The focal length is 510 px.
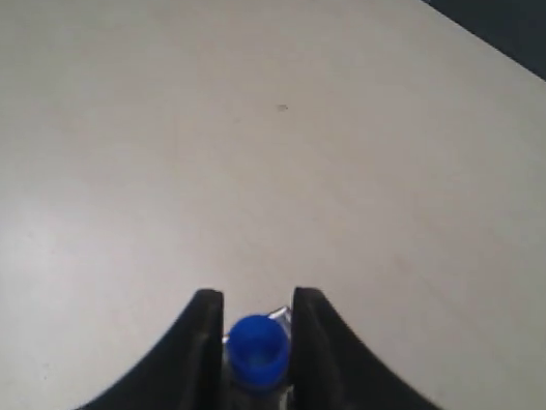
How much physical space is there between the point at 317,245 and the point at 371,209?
0.041 metres

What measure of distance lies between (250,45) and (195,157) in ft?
0.437

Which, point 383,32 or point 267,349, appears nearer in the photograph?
point 267,349

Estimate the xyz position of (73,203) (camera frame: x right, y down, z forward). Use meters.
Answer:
(-0.109, -0.001, 0.279)

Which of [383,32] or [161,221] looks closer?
[161,221]

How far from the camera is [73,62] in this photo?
36.6cm

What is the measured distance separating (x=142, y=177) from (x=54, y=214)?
5.1cm

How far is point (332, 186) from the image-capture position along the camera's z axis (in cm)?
29.7

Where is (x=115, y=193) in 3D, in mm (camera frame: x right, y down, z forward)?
(-88, -7, 285)

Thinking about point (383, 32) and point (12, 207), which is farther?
point (383, 32)

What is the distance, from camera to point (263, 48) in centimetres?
39.2

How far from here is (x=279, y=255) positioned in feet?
0.862

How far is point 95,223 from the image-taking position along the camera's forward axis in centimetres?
27.1

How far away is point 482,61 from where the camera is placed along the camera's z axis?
395mm

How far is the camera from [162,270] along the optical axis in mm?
253

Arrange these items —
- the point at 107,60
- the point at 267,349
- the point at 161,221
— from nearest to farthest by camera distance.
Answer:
the point at 267,349, the point at 161,221, the point at 107,60

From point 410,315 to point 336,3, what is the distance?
1.003ft

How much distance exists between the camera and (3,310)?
0.235m

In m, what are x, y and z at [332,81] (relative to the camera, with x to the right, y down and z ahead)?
(0.043, -0.089, 0.367)

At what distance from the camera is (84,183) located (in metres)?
0.289

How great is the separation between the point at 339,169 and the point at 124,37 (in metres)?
0.207

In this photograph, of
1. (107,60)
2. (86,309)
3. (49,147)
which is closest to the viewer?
(86,309)

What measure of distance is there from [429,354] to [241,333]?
155 mm
